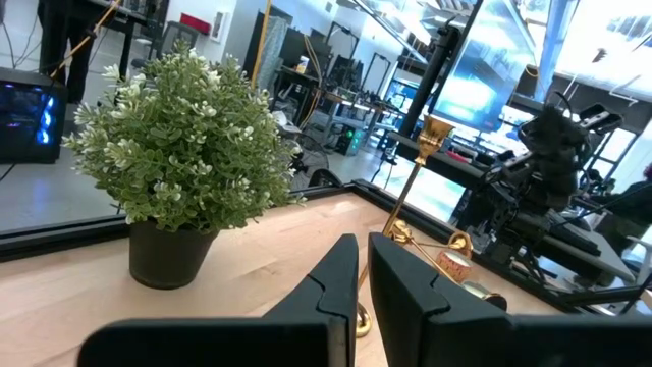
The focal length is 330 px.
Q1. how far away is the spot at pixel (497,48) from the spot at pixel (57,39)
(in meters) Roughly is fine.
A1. 2.34

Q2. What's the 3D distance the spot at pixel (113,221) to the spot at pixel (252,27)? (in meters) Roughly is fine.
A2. 4.00

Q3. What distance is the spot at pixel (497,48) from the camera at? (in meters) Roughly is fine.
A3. 1.04

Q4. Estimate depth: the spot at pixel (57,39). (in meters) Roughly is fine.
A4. 1.92

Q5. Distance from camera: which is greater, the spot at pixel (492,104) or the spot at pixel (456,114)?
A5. spot at pixel (492,104)

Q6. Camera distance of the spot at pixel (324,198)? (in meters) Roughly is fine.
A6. 0.72

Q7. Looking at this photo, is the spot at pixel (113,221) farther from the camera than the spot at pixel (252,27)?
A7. No.

